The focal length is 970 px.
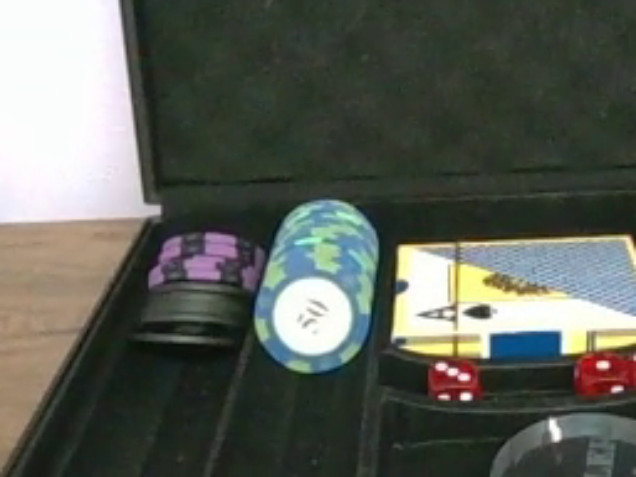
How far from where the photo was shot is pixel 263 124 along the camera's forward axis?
396mm

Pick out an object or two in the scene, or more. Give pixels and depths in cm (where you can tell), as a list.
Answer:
- clear disc (597, 475)
- boxed deck (523, 292): 33.4 cm

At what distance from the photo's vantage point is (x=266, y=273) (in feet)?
1.16

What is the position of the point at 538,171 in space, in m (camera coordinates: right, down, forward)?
(0.089, -0.027, 0.387)

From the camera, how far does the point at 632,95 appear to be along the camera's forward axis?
1.237 feet

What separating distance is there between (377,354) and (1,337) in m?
0.17

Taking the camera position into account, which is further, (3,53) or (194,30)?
(3,53)

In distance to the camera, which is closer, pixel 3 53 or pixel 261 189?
pixel 261 189

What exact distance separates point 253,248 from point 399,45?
0.10 m

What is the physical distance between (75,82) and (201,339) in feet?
0.62

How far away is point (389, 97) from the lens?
0.39 meters

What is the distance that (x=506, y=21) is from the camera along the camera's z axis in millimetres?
375

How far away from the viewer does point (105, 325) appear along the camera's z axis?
335mm

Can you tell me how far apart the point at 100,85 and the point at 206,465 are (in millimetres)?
245

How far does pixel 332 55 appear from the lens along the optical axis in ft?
1.26

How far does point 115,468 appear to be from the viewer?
11.49 inches

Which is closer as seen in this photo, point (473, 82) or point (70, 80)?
point (473, 82)

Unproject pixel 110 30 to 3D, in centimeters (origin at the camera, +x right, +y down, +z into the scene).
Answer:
(-9.0, -9.1, 45.7)
